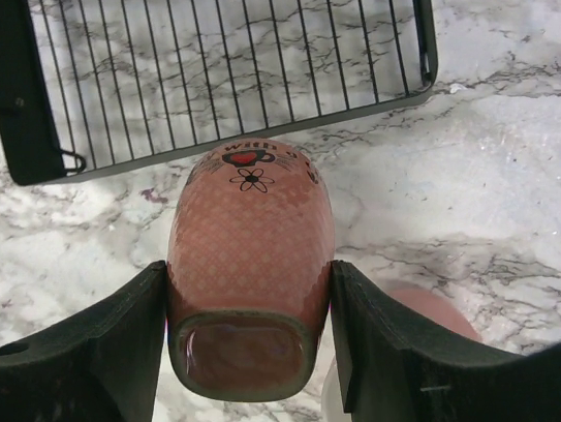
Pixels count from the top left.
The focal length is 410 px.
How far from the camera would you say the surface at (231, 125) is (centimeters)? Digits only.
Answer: 29.8
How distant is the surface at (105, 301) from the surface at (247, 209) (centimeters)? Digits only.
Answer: 5.0
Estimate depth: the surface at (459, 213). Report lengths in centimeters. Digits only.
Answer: 26.0
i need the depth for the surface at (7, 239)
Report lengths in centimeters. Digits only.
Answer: 37.6
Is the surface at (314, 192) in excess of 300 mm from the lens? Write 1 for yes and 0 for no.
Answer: 0
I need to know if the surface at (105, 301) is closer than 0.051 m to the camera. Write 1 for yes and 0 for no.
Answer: 0
